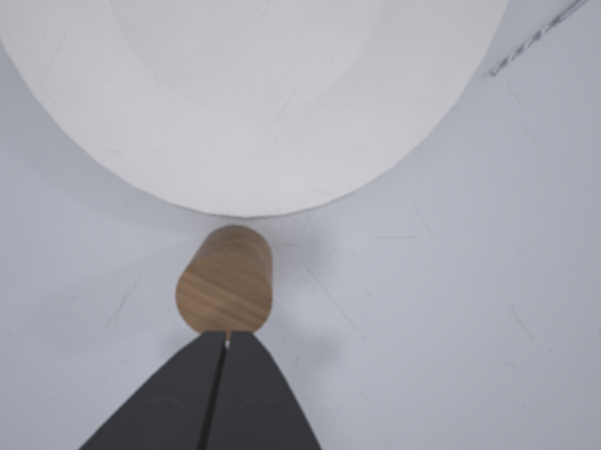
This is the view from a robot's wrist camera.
1. What's the horizontal offset of the cylinder from the tool tip in this view, in inches? Tell me briefly.
0.3 inches left to line up with the cylinder.
2. Should the end effector go left or right so it's aligned with the drill bit? Tell me briefly.
Right, as far as I can tell.
3. Tell me the gap between the fingertips and the spot at pixel [596, 93]. Answer in inches. Tell me briefly.
It measures 8.7 inches.
